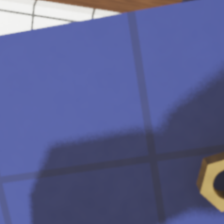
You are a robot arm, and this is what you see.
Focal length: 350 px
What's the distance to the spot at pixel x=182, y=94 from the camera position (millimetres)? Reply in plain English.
The distance from the camera to the spot at pixel x=182, y=94 is 111 mm.

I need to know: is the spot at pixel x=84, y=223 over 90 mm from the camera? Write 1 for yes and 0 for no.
1

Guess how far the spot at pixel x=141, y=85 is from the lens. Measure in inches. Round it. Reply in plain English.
The spot at pixel x=141, y=85 lies at roughly 4 in from the camera.

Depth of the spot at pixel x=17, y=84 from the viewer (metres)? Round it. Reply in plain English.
The spot at pixel x=17, y=84 has a depth from the camera of 0.12 m.

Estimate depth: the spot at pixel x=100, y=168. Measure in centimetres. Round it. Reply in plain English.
The spot at pixel x=100, y=168 lies at roughly 12 cm from the camera.

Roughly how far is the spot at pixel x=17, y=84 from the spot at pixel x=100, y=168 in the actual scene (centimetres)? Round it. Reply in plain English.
The 3D distance between the spot at pixel x=17, y=84 and the spot at pixel x=100, y=168 comes to 4 cm.

